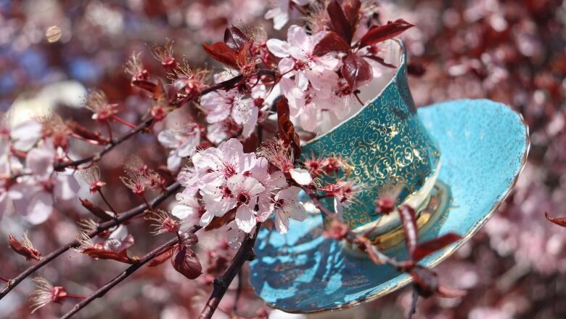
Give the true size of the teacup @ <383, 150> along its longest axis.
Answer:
79mm.
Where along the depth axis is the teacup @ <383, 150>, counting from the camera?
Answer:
321mm.
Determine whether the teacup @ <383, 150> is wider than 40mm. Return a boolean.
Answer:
True
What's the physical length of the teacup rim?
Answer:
57mm.
